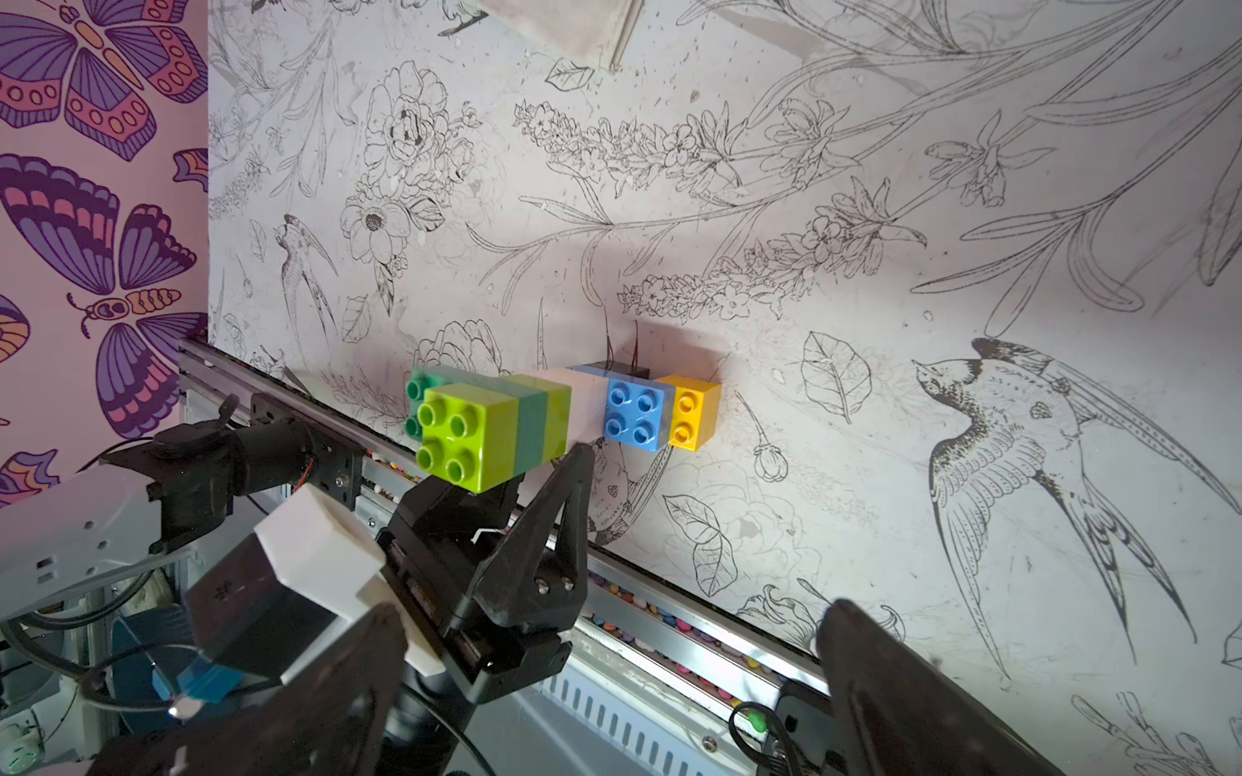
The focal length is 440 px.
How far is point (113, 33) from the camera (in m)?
0.500
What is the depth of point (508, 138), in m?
0.327
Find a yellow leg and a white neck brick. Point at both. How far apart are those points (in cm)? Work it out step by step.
Yellow leg: pixel (692, 412), depth ≈ 24.4 cm
White neck brick: pixel (589, 403), depth ≈ 22.8 cm
Difference across the image ≈ 5.7 cm
Depth difference = 24.4 - 22.8 = 1.6 cm
Total distance = √(difference across the image² + depth difference²) = √(5.7² + 1.6²) = 5.9 cm
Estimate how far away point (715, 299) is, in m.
0.267
